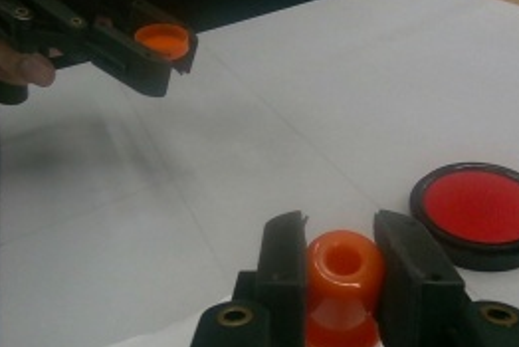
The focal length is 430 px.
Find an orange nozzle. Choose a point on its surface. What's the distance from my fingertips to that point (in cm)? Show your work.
Where the fingertips would meet: pixel (336, 248), depth ≈ 11.2 cm
Orange nozzle: pixel (165, 38), depth ≈ 22.8 cm
Forward = object depth − fingertip depth = 22.8 − 11.2 = 11.6 cm
Right of the fingertips ≈ -8.1 cm
Down from the fingertips ≈ -10.5 cm
Distance = √(forward² + right² + down²) = √(11.6² + (-8.1)² + (-10.5)²) = 17.6 cm
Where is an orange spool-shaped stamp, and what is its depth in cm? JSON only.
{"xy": [345, 262], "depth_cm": 8.5}
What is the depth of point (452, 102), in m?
0.313
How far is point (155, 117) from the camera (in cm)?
34.2
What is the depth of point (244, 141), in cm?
30.4
